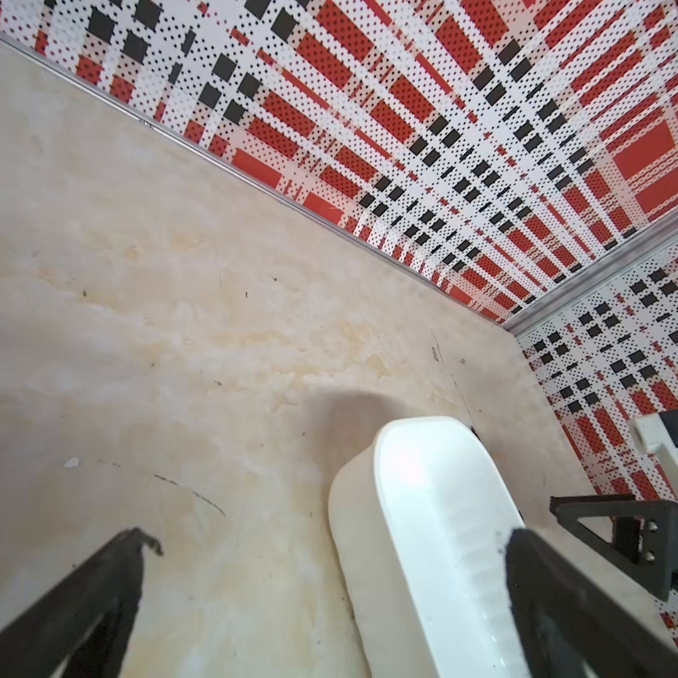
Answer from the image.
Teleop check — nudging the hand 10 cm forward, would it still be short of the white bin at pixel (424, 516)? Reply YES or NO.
YES
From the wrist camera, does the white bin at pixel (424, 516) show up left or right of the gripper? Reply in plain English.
To bring the tool in line with the white bin at pixel (424, 516), nudge it right.
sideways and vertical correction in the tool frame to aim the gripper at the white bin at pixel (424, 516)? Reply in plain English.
The alignment correction needed for the white bin at pixel (424, 516) in gripper coordinates is 9.5 cm right and 19.3 cm down.
